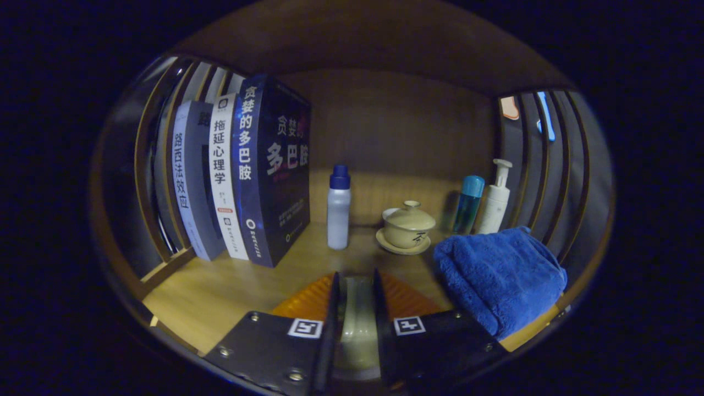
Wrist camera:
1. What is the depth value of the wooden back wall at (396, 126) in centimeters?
approximately 29.8 cm
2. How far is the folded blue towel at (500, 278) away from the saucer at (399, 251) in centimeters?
approximately 15.2 cm
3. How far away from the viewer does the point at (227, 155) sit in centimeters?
approximately 16.2 cm
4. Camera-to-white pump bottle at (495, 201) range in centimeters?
approximately 24.8 cm
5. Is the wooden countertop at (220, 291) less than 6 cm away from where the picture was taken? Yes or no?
no
